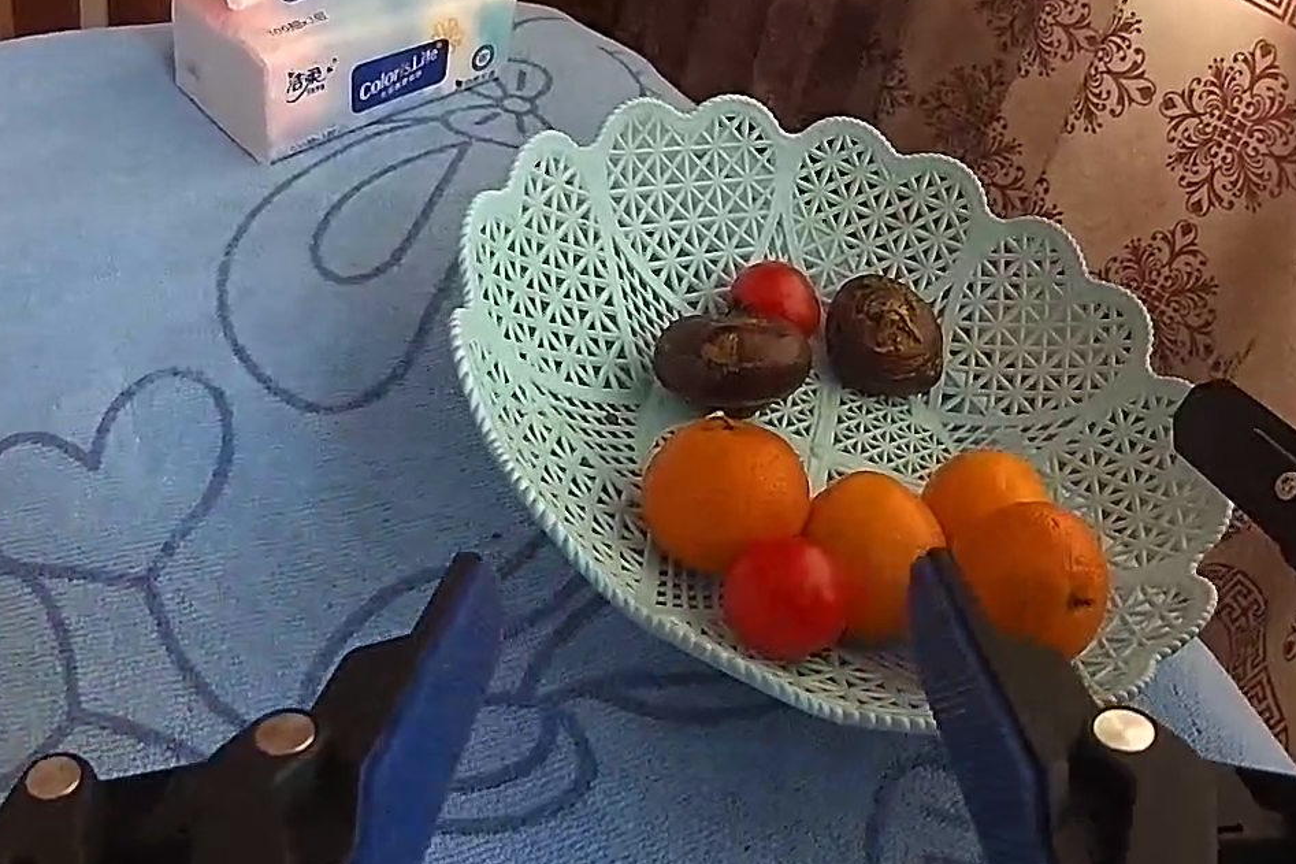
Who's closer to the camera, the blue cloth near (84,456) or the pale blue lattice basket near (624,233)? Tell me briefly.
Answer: the blue cloth
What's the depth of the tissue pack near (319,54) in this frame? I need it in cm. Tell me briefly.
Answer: Roughly 26.8 cm.
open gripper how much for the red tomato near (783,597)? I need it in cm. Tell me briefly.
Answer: Probably around 2.6 cm.
